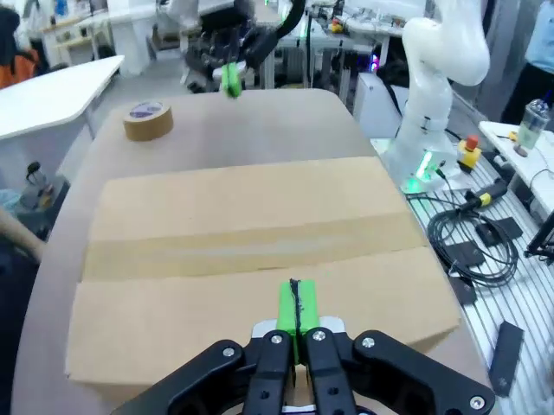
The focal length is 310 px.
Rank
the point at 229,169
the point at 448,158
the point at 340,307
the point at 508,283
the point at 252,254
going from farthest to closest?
the point at 448,158
the point at 508,283
the point at 229,169
the point at 252,254
the point at 340,307

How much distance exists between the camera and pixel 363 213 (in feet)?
1.076

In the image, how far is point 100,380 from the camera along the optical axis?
196 mm

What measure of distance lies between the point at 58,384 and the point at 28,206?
1244 millimetres

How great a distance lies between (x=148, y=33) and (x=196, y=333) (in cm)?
414.8

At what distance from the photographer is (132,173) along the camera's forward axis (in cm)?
53.5

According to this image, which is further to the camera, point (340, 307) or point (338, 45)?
point (338, 45)

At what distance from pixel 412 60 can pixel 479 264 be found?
486 millimetres

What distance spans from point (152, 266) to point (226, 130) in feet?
1.385

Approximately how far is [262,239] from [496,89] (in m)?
3.555

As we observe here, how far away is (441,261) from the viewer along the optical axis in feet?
1.879

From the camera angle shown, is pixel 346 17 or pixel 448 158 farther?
pixel 346 17

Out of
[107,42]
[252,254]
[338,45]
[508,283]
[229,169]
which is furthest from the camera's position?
[107,42]

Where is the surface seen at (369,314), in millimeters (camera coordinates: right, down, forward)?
(80, 87, 249)

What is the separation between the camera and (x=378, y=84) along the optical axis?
6.295 ft

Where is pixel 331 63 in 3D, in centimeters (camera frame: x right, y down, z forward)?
(43.7, -116.6, 225.1)

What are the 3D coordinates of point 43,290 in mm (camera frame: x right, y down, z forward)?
(-332, 112, 351)

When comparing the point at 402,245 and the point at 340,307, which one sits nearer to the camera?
the point at 340,307

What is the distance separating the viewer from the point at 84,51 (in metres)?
3.018

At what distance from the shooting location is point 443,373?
0.250 ft

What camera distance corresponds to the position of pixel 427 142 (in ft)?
2.243

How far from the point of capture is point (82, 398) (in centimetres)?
26.2

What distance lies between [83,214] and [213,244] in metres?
0.307
